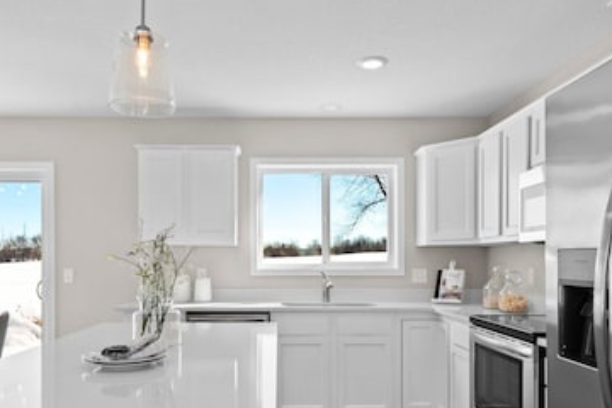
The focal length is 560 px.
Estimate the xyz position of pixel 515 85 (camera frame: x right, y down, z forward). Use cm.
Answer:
(140, -78, 392)

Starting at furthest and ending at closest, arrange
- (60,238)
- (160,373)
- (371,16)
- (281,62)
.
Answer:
(60,238) > (281,62) > (371,16) > (160,373)

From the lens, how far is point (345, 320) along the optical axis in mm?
4020

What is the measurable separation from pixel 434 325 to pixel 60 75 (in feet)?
9.97

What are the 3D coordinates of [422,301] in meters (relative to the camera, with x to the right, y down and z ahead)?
(0.95, 0.81, 4.58)

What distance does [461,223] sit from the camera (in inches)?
164

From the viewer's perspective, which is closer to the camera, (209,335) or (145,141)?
(209,335)

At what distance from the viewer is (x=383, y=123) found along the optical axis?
15.5 ft

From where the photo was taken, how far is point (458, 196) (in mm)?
4205

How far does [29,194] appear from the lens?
457 cm

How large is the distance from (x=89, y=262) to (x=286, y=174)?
69.9 inches

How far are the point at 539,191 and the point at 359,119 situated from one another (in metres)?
1.87

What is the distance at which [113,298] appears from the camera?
4452 mm

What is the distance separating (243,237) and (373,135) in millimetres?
1354

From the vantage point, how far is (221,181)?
4348mm

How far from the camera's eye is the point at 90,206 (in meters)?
4.50

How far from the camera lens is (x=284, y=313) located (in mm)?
3986

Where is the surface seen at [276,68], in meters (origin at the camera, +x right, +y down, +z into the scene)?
(-0.19, -0.81, 3.50)

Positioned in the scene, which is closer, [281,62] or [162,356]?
[162,356]

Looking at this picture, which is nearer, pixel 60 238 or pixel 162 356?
pixel 162 356

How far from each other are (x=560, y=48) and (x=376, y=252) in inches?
81.8

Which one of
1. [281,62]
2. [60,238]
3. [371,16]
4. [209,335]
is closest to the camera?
[209,335]

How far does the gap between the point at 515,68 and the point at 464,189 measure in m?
0.94
